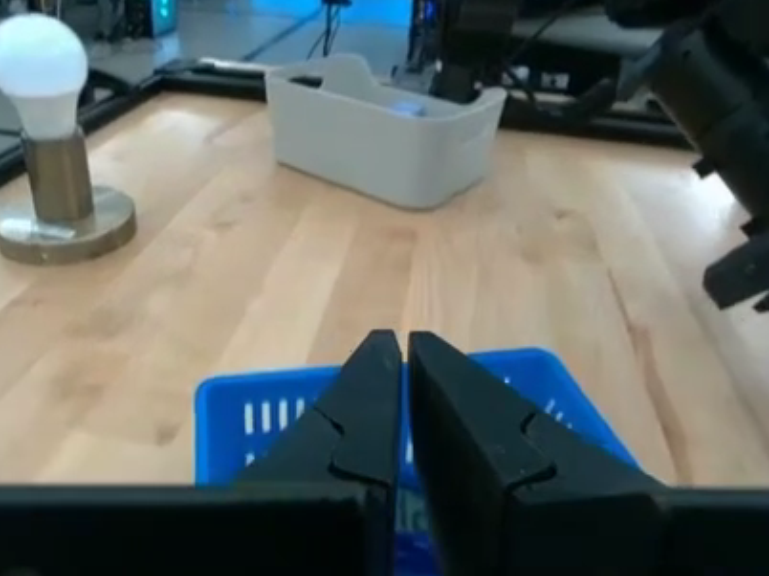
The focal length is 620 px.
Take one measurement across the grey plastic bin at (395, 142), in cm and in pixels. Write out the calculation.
Physical size ≈ 21.0 cm
Opposite edges: (269, 105), (491, 156)
Size in the image = √((491 − 269)² + (156 − 105)²) = 228 px
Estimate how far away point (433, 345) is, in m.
0.10
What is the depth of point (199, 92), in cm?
79.4
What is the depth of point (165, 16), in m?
4.47
